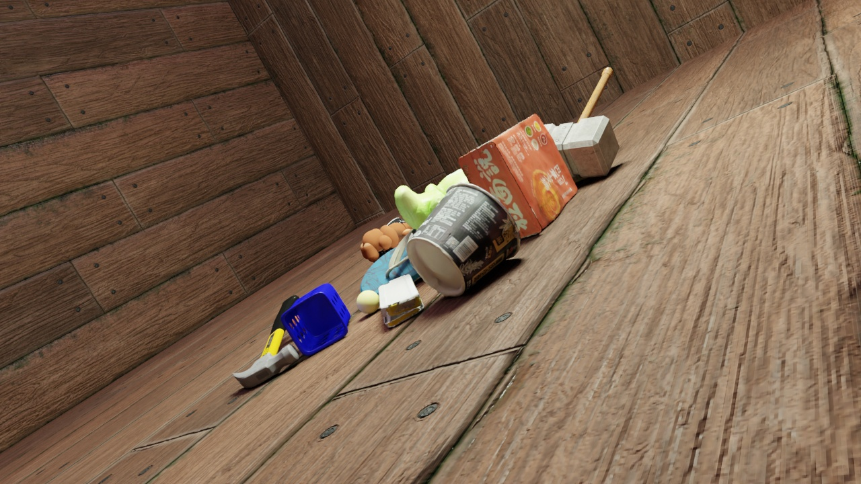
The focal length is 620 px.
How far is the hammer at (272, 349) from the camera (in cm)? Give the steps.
Opposite edges: (299, 296), (239, 383)
True size across the line of sight ≈ 19.2 cm
Size in the image = √((299 - 239)² + (383 - 296)²) = 106 px
Distance = focal length × true size / size in the image = 620 × 19.2 / 106 = 112.3 cm
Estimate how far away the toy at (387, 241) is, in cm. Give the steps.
Opposite edges: (362, 256), (407, 224)
True size across the line of sight ≈ 12.1 cm
Size in the image = √((407 - 362)² + (256 - 224)²) = 55 px
Distance = focal length × true size / size in the image = 620 × 12.1 / 55 = 136.4 cm
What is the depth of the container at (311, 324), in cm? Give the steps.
Opposite edges: (290, 336), (344, 303)
True size across the line of sight ≈ 10.7 cm
Size in the image = √((344 - 290)² + (336 - 303)²) = 63 px
Distance = focal length × true size / size in the image = 620 × 10.7 / 63 = 105.3 cm
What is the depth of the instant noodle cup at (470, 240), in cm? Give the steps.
Opposite edges: (416, 271), (503, 205)
True size across the line of sight ≈ 15.4 cm
Size in the image = √((503 - 416)² + (271 - 205)²) = 109 px
Distance = focal length × true size / size in the image = 620 × 15.4 / 109 = 87.6 cm
